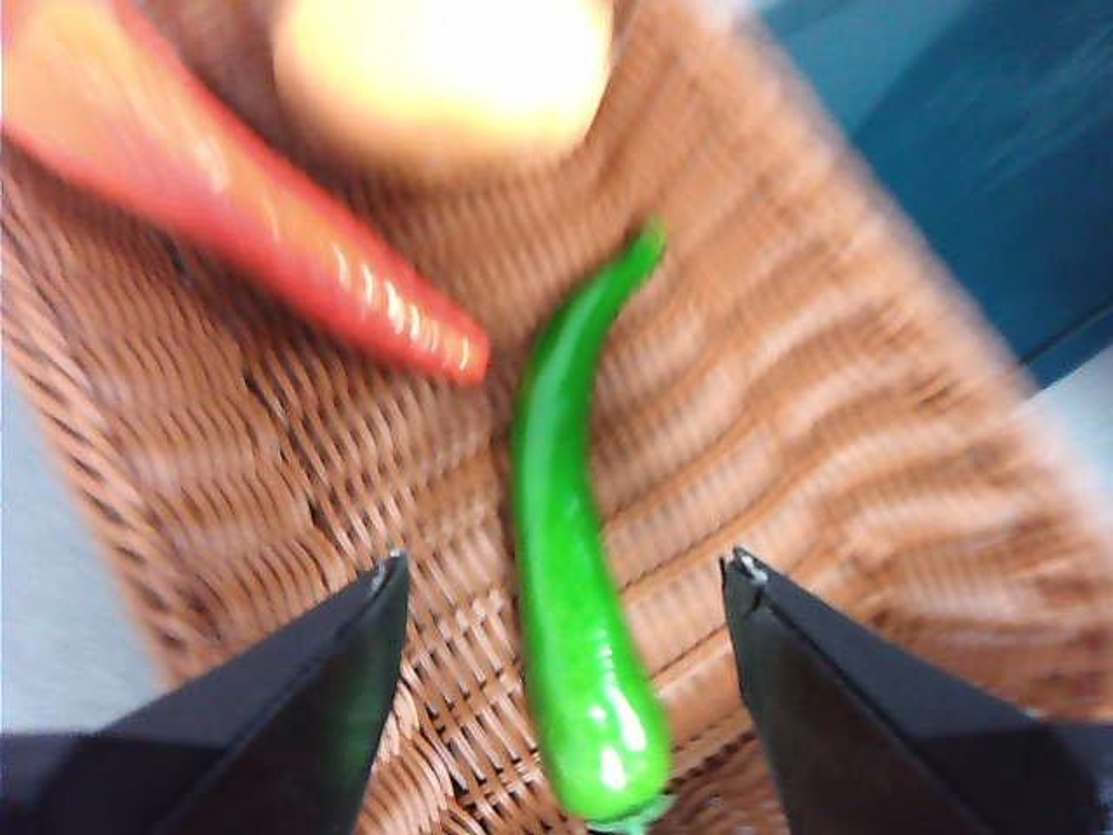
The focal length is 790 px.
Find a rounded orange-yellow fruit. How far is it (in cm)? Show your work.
Pixel: (444, 72)
Opposite edges: (280, 91), (604, 91)
Size in the image = 604 - 280 = 324 px
True size ≈ 9.0 cm
Depth = focal length * true size / size in the image = 790 * 9.0 / 324 = 21.9 cm
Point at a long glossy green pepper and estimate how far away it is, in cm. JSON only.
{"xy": [574, 576], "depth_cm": 20.1}
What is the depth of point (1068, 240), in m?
0.27
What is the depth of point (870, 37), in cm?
28.3
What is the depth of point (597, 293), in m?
0.24
